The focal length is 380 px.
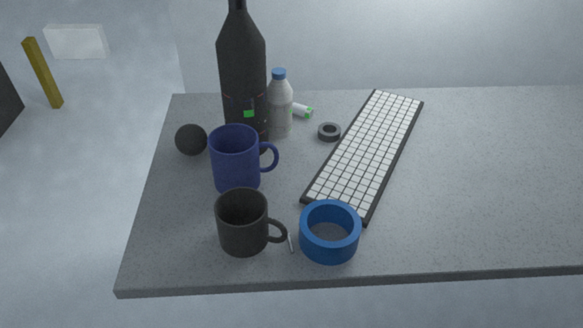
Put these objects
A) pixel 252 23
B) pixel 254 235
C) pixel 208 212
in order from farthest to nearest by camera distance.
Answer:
pixel 208 212 → pixel 252 23 → pixel 254 235

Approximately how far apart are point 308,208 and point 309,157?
190 mm

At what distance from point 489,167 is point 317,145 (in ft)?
1.174

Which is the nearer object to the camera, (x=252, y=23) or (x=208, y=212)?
(x=252, y=23)

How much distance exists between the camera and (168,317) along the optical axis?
4.464 feet

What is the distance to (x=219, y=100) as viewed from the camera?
3.114ft

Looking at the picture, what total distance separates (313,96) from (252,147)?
1.213 feet

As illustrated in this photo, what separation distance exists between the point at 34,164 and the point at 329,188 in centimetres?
185.6

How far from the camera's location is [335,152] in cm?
78.2

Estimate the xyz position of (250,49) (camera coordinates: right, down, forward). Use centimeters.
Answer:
(-6.8, -19.1, 63.6)

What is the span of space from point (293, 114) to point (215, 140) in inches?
10.62

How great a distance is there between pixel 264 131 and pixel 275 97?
0.071 metres

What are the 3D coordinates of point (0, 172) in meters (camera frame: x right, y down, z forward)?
(-1.452, 0.041, 1.897)

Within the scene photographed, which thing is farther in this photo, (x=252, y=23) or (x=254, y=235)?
(x=252, y=23)

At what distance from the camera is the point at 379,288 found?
145.9 cm

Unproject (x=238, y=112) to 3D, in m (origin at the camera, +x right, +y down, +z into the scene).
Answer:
(-0.100, -0.096, 0.713)

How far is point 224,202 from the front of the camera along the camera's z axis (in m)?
0.618

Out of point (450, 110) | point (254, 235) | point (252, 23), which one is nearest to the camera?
point (254, 235)

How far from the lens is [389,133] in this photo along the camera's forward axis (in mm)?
832

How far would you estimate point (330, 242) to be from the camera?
0.578m

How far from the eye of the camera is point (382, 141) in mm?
812

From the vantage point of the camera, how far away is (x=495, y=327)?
4.443 feet
